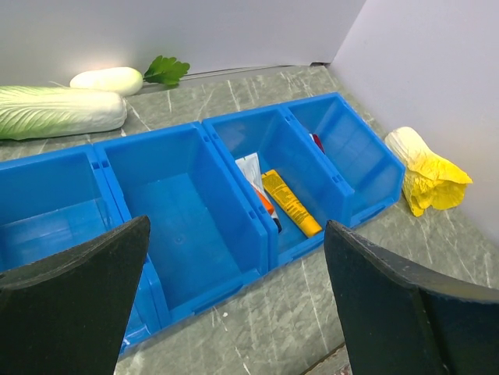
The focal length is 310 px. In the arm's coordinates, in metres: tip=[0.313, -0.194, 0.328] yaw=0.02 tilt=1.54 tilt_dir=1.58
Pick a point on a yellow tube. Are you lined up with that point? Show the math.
Yellow tube: pixel (274, 185)
Going straight down, the gripper lands at: (177, 345)
Error right in the picture ≈ 0.132 m
Error up in the picture ≈ 0.267 m
Picture right, in the arm's axes = (cos(yaw), sin(yaw)) = (cos(0.02), sin(0.02)) = (1.000, 0.020)
Picture up, in the arm's axes = (-sin(yaw), cos(yaw)) = (-0.020, 1.000)
Move = error right × picture right + error up × picture up = 0.132 × (1.000, 0.020) + 0.267 × (-0.020, 1.000) = (0.127, 0.270) m
New position = tip + move = (0.313, -0.194) + (0.127, 0.270) = (0.440, 0.076) m
Distance to move = √(0.127² + 0.270²) = 0.298 m
Lined up (within 0.02 m)? 0.298 ≥ 0.02, so no
